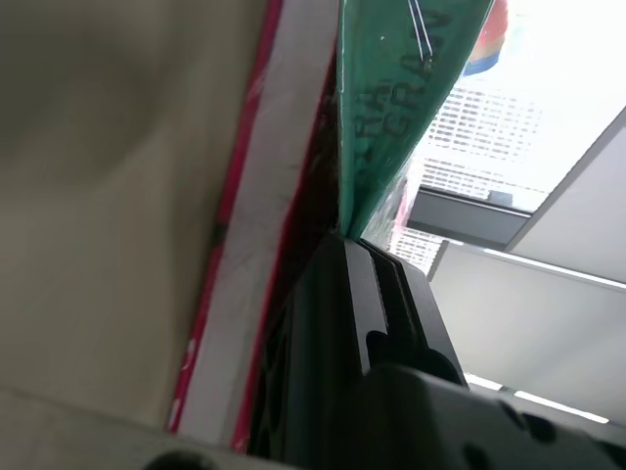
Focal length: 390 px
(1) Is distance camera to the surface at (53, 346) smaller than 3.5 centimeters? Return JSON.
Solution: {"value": false}
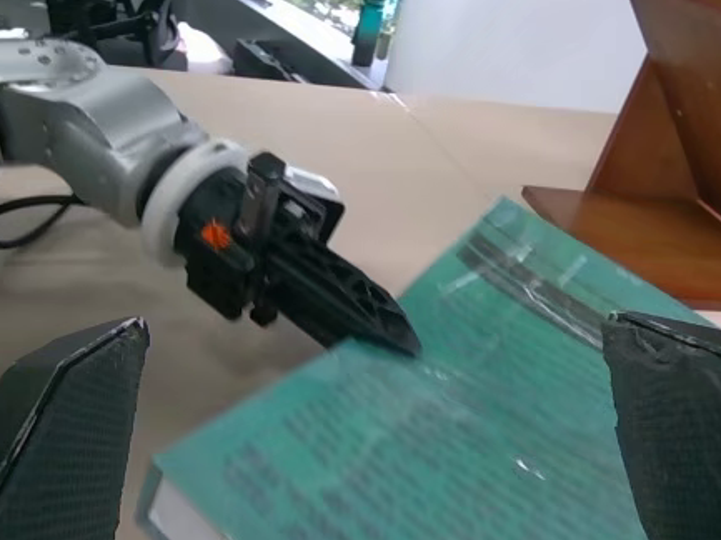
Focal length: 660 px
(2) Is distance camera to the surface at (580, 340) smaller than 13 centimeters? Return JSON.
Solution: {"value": false}
